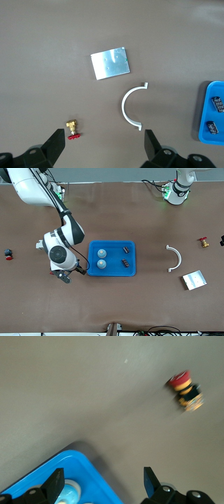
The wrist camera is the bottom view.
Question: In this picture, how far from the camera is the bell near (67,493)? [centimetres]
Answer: 27.9 cm

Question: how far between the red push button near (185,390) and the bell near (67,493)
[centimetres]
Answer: 31.9 cm

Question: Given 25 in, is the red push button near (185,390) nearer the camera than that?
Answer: yep

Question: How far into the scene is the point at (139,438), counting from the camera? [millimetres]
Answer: 307 mm

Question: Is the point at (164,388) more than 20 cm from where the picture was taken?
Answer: yep

